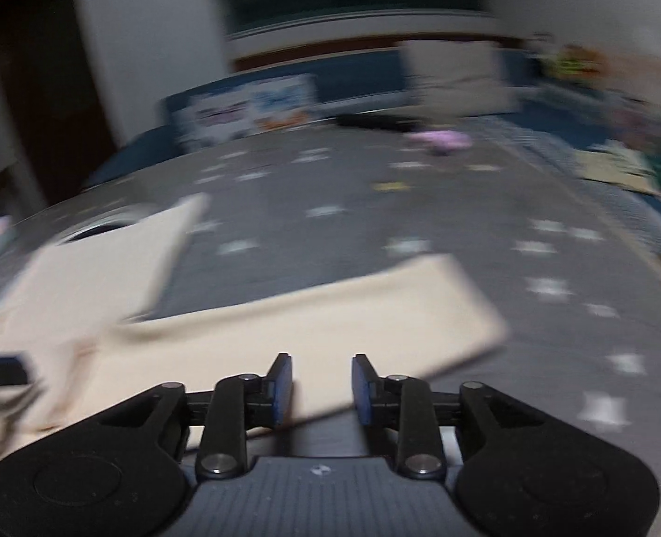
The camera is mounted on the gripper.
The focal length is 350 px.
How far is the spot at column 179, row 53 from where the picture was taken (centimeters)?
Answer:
Approx. 154.5 centimeters.
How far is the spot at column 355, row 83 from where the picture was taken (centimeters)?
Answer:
Approx. 164.5 centimeters.
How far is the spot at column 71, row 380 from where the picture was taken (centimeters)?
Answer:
Approx. 17.8 centimeters.
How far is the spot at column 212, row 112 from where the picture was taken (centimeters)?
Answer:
Approx. 142.7 centimeters.
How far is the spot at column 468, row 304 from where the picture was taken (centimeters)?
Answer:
Approx. 17.6 centimeters.
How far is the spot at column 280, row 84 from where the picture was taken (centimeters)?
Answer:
Approx. 147.3 centimeters.
